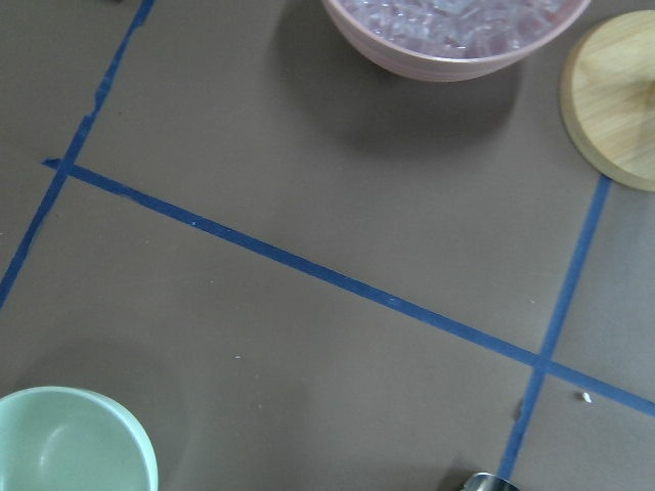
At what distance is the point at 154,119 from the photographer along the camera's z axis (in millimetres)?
380

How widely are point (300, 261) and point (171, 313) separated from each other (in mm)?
106

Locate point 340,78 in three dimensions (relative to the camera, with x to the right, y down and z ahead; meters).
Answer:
(0.009, -0.135, 0.386)

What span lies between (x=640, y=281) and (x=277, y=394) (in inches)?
11.53

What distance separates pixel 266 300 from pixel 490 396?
0.603 ft

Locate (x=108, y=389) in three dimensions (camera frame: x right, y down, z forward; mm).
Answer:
(-165, 109, 354)

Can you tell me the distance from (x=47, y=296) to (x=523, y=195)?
37.8 cm

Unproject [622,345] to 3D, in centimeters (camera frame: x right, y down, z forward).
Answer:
(22.5, 7.8, 36.1)

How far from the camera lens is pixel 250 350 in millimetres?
358

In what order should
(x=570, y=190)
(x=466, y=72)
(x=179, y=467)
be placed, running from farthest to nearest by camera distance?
(x=570, y=190), (x=179, y=467), (x=466, y=72)

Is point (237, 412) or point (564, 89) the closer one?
point (237, 412)

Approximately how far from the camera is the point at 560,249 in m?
0.370

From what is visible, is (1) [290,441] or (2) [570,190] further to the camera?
(2) [570,190]

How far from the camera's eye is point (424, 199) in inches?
14.72

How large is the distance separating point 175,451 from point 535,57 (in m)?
0.420

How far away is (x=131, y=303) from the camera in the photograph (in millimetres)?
362

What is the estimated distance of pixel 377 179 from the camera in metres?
0.375

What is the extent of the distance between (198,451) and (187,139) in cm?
23.9

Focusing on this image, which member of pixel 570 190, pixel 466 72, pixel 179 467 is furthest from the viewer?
pixel 570 190

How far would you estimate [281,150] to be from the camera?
378 mm

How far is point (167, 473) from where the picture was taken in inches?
13.64

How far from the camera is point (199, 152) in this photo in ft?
1.237

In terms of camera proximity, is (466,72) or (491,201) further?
(491,201)
